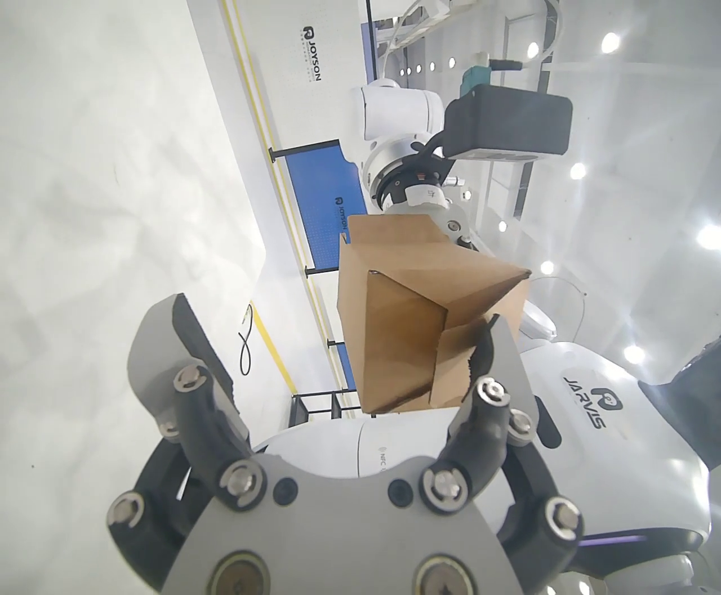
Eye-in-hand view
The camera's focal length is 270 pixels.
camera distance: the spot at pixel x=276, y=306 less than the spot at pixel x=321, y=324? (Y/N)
Y
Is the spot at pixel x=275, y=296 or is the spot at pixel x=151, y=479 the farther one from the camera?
The spot at pixel x=275, y=296 is deeper.
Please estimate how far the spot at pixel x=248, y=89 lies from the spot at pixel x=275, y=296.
I get 6.3 feet.
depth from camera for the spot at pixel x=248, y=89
7.8 feet from the camera.
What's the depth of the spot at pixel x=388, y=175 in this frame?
The spot at pixel x=388, y=175 sits about 0.8 feet away.
